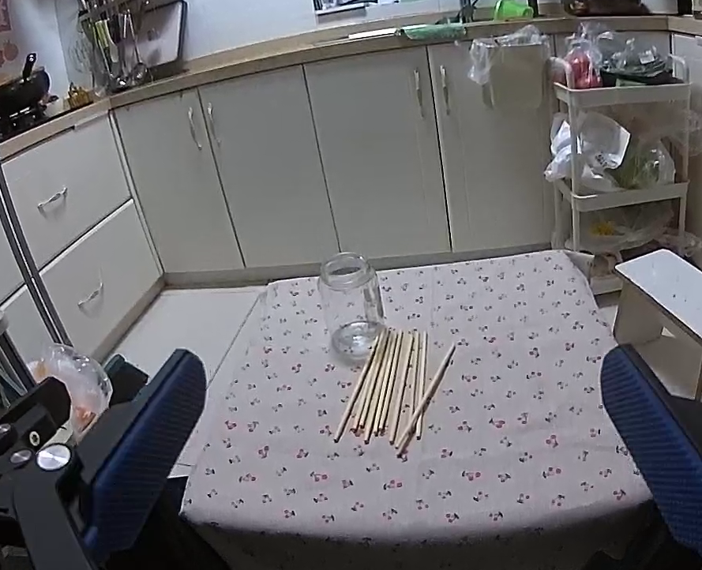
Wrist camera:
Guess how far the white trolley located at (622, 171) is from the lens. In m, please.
1.084 m.
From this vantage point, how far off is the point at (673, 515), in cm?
7.3 cm.
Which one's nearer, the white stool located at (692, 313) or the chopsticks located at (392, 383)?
The chopsticks.
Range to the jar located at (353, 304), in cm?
64.5 cm.
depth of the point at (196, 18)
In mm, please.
1797 mm.
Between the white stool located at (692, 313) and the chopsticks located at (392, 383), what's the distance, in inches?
25.2 in.
